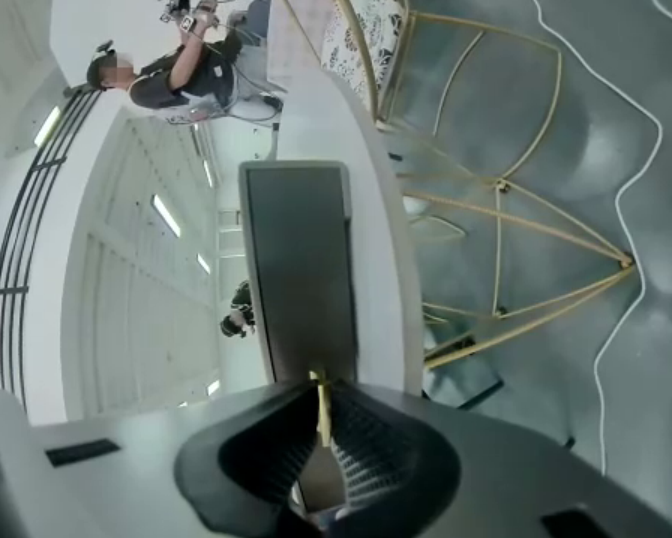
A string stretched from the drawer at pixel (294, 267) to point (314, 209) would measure 0.03 metres.
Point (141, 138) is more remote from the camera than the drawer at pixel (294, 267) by 2.48 metres.
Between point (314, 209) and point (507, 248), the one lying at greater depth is point (507, 248).
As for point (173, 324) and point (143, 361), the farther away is point (173, 324).
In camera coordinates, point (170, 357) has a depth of 3.25 metres.
